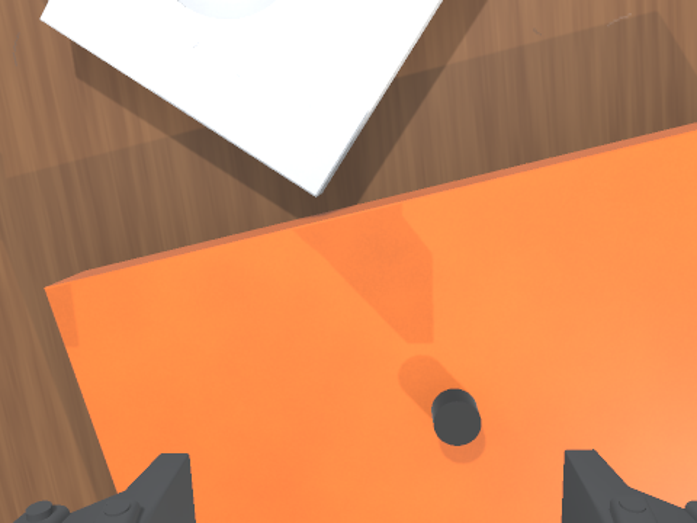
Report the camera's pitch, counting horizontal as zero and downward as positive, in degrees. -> About 78 degrees
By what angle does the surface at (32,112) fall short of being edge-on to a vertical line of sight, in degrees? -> About 90 degrees
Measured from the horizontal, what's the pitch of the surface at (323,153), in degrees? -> About 0 degrees
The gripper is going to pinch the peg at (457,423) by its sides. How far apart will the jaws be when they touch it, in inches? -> About 0.5 inches
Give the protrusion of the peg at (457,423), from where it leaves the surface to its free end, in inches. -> About 0.3 inches
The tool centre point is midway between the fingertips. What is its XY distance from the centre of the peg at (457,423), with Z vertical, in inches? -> About 0.9 inches
